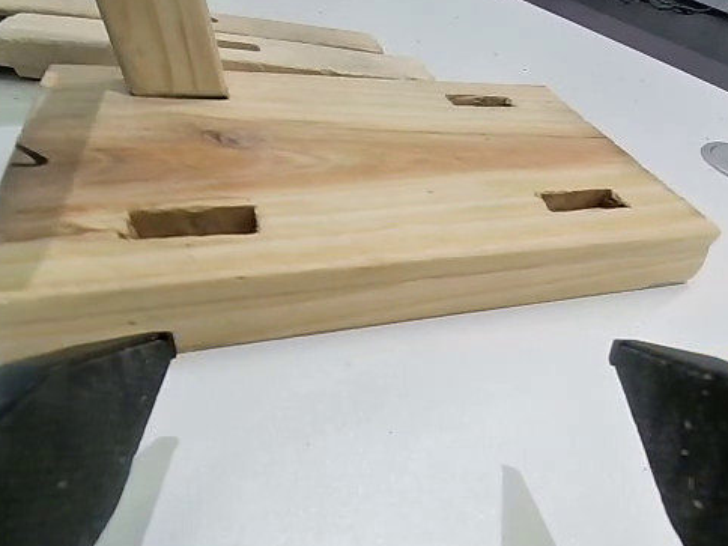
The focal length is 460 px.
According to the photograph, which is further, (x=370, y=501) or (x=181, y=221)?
(x=181, y=221)

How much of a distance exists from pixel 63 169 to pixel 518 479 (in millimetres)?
149

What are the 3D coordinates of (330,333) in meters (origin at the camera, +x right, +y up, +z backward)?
(-0.010, -0.018, -0.132)

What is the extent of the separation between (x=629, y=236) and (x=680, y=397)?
0.091 meters

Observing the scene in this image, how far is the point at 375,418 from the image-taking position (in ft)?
0.371

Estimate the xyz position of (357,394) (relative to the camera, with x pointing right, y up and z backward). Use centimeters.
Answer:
(-0.2, -3.2, -11.8)

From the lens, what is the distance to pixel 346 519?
9.5 cm

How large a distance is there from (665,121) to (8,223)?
324mm

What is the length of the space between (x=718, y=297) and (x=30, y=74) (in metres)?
0.304

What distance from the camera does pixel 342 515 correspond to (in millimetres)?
96

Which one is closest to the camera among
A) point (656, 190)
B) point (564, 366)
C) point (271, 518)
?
point (271, 518)

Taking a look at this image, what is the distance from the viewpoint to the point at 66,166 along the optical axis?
141 millimetres

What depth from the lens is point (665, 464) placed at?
0.240 feet

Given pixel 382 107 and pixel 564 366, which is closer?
pixel 564 366

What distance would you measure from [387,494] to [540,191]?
116 millimetres

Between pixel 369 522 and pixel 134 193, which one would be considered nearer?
pixel 369 522

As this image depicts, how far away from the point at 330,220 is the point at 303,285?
24mm

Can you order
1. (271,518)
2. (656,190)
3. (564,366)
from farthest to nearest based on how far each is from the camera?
(656,190)
(564,366)
(271,518)

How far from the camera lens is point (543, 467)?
106 mm

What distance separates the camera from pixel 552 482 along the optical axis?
0.340 ft

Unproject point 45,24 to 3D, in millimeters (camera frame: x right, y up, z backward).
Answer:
(-145, 113, -231)

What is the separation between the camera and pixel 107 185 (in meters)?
0.137

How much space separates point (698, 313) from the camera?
0.156 meters
